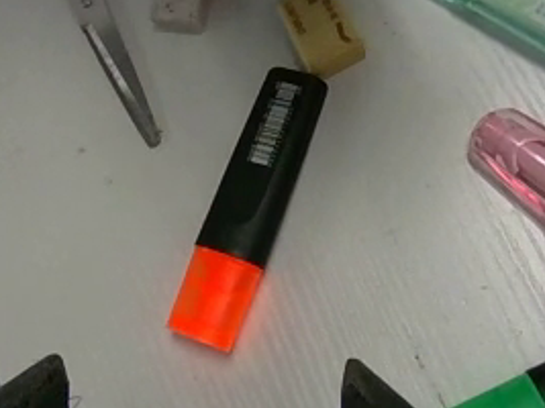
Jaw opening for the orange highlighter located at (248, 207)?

0.03 m

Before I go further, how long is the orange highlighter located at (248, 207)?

0.11 m

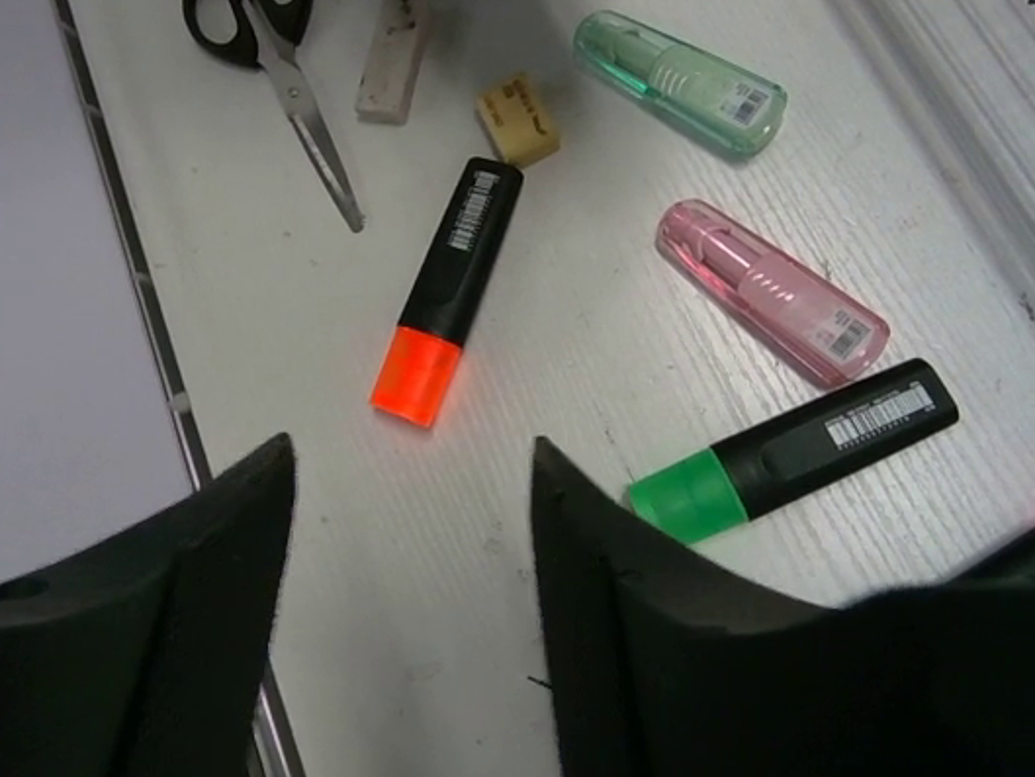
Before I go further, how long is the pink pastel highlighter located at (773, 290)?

0.08 m

